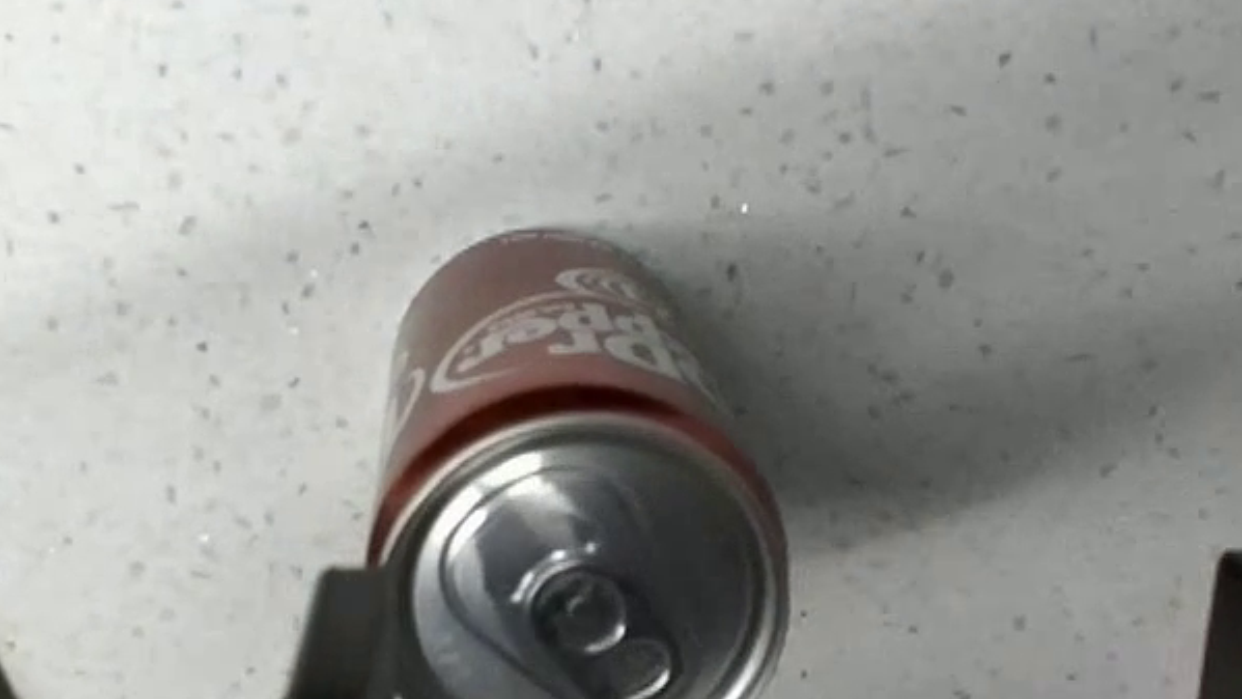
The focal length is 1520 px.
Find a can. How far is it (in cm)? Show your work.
Position in the image: (579, 540)
Endpoints: (370, 549), (753, 464)
Span in pixels = sqrt((753 - 370)^2 + (549 - 464)^2) = 392 px
Actual span ≈ 4.9 cm
Distance from the camera = focal length * actual span / span in pixels = 1520 * 4.9 / 392 = 19.0 cm
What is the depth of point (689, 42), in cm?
26.8
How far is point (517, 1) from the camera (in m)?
0.264
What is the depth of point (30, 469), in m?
0.289
